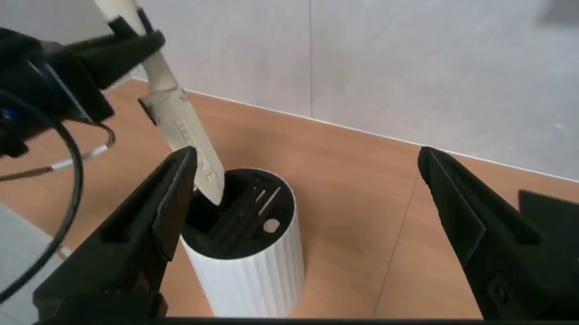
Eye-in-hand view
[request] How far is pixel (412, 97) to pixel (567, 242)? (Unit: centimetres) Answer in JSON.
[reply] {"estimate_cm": 39.4}
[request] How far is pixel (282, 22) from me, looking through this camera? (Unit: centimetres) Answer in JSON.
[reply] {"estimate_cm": 70.8}
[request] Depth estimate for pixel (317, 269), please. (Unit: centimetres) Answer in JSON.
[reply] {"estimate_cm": 52.5}
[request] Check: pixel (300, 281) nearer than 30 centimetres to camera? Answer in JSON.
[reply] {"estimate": false}
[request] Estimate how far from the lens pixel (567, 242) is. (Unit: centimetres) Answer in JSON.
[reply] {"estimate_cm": 53.6}
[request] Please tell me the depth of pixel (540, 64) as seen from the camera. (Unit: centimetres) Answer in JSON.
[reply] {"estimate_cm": 53.2}
